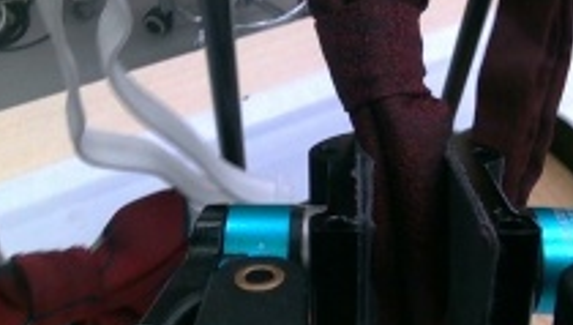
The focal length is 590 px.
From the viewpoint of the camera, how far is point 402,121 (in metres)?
0.085

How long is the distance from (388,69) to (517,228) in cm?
2.9

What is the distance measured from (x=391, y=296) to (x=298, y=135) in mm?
200

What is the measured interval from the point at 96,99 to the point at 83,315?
208mm

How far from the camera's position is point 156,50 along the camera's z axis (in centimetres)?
135.7

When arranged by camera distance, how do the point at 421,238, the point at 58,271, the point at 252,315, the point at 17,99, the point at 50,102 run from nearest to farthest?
1. the point at 252,315
2. the point at 421,238
3. the point at 58,271
4. the point at 50,102
5. the point at 17,99

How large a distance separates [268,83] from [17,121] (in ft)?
0.427

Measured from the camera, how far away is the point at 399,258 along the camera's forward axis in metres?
0.089

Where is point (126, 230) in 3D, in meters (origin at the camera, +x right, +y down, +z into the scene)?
(-0.036, 0.015, 0.138)

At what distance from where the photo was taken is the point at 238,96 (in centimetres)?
16.5

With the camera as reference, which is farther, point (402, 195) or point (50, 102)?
point (50, 102)

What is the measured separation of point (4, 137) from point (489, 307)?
0.935 feet

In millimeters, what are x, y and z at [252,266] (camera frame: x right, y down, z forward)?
(-4, 12, 72)

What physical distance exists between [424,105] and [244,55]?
10.73 inches

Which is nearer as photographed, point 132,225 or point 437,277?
point 437,277

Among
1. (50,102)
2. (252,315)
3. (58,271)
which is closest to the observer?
(252,315)

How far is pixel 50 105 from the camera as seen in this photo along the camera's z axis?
1.058 ft

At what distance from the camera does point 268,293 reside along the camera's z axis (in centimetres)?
6.9

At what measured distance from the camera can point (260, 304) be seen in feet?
0.216

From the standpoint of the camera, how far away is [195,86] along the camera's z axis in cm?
33.0

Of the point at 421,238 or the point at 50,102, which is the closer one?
the point at 421,238

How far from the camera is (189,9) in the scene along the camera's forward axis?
4.683 ft

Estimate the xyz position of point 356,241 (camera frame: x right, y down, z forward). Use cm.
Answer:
(0.9, 1.1, 7.9)
